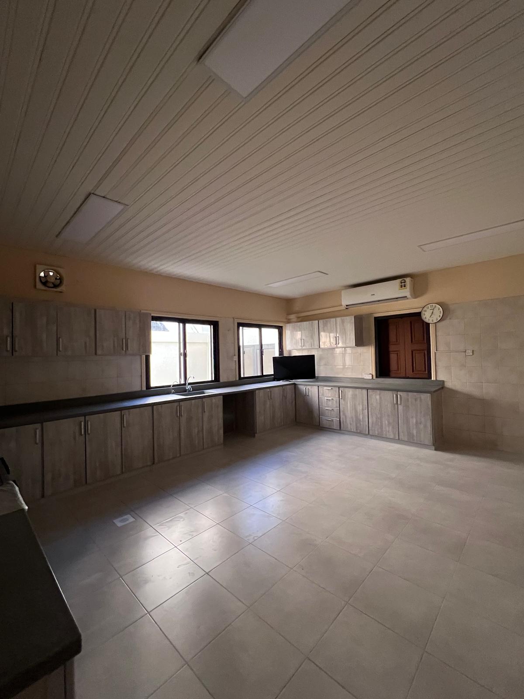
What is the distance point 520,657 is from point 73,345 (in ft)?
14.1

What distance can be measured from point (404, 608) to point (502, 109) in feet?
9.26

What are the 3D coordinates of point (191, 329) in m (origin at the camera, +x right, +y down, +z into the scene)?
(-1.22, -0.34, 5.18)

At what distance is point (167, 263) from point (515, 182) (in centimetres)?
374

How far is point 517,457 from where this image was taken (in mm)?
3920

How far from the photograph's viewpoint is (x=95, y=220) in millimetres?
2783

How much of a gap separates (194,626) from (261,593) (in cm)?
42

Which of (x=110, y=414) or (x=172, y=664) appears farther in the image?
(x=110, y=414)

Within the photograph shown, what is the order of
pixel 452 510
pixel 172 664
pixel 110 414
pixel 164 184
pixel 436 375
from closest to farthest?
pixel 172 664, pixel 164 184, pixel 452 510, pixel 110 414, pixel 436 375

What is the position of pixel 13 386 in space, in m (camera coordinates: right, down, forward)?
(-2.78, 0.42, 3.34)

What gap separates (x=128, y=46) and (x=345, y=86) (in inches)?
38.9

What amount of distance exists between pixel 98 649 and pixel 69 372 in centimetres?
302

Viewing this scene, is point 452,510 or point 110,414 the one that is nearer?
point 452,510

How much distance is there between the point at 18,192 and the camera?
7.59 ft

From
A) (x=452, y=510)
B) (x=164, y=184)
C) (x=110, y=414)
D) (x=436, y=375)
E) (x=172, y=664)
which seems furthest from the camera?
(x=436, y=375)

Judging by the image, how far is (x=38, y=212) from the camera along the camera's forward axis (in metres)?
2.64

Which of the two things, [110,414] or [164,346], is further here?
[164,346]

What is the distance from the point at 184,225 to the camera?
2932mm

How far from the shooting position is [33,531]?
1161mm

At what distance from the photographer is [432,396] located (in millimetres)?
4352

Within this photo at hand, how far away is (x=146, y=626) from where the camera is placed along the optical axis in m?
1.61

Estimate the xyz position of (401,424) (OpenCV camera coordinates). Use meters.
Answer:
(2.12, 1.15, 4.57)

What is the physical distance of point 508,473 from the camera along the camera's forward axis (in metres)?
3.44
